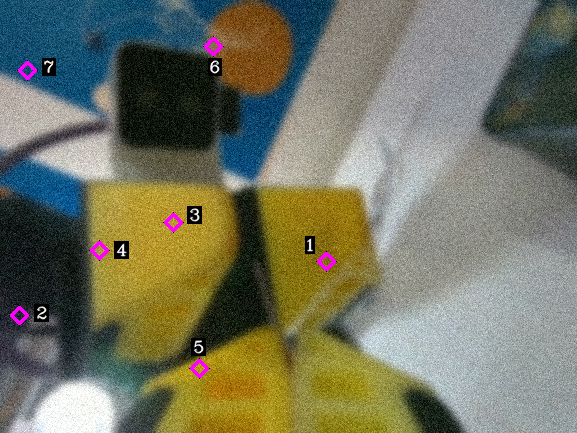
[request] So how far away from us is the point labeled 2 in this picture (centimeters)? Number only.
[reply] 19.0
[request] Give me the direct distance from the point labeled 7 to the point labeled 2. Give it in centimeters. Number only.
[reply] 61.2
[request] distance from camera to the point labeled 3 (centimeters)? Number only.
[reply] 7.6
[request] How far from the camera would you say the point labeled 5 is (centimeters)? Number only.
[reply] 7.1
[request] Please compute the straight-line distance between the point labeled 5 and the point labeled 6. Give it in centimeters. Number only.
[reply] 69.5
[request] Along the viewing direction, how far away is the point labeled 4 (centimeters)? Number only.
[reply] 7.7
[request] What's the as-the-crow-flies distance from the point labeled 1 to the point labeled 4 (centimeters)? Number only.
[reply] 5.5
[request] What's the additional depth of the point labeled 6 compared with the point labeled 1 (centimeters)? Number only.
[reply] 56.6
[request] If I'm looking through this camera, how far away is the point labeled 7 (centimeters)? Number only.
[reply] 62.5
